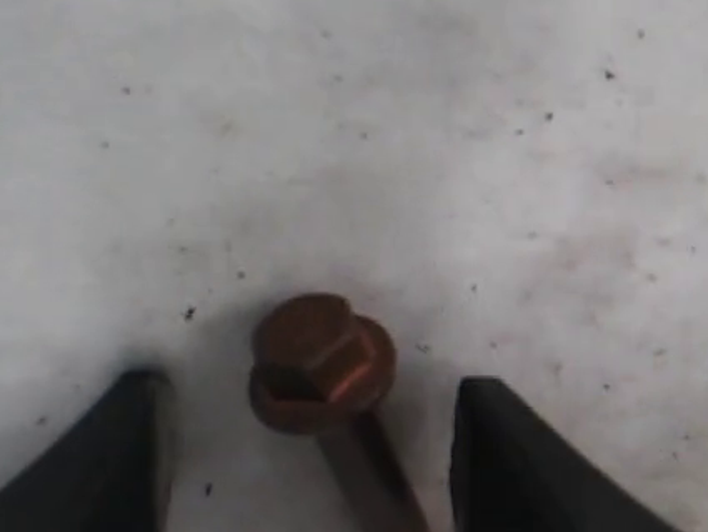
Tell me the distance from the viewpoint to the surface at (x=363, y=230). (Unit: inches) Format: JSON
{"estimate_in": 4.5}
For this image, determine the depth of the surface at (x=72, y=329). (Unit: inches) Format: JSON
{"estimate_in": 4.3}
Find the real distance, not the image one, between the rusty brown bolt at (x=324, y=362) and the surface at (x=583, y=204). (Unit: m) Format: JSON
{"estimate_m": 0.044}
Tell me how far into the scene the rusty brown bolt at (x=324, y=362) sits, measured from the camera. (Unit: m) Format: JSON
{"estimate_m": 0.108}
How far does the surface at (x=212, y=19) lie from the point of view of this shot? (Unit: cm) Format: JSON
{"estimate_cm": 9.6}
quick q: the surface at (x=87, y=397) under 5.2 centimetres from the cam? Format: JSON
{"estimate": false}
